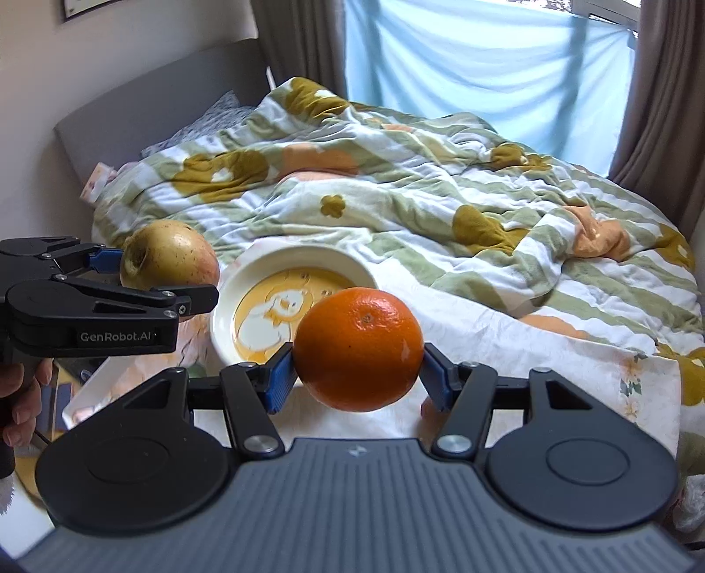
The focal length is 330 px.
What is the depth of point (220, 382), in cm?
8.6
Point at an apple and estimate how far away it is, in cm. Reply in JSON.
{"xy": [165, 253], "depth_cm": 17.1}
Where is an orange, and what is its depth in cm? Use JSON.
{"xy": [358, 345], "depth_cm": 11.0}
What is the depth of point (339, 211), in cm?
78.5
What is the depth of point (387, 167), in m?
0.908
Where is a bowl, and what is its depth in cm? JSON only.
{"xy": [272, 329], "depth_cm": 36.4}
